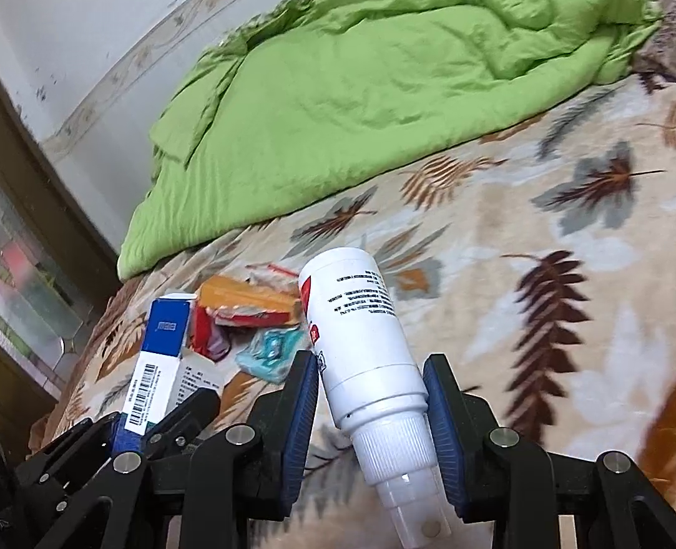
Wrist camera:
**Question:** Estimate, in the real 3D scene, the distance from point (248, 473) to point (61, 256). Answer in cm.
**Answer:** They're about 134.0 cm apart.

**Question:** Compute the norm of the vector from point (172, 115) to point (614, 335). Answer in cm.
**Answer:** Best guess: 96.2 cm.

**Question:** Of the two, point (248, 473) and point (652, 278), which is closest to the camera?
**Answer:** Point (248, 473) is nearer.

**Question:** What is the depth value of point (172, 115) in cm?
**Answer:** Roughly 82.5 cm from the viewpoint.

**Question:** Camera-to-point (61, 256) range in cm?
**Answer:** Its depth is about 104.7 cm.

